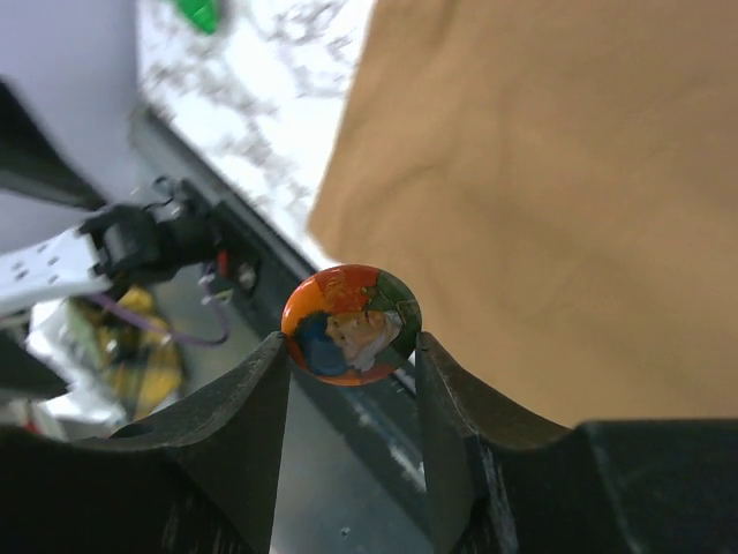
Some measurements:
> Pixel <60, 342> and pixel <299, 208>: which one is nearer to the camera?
It's pixel <299, 208>.
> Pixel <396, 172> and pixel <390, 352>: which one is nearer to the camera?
It's pixel <390, 352>.
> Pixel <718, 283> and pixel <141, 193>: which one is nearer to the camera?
It's pixel <718, 283>.
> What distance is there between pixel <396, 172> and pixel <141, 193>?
Close to 596 millimeters.
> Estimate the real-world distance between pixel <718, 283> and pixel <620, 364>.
About 69 millimeters, straight-line.
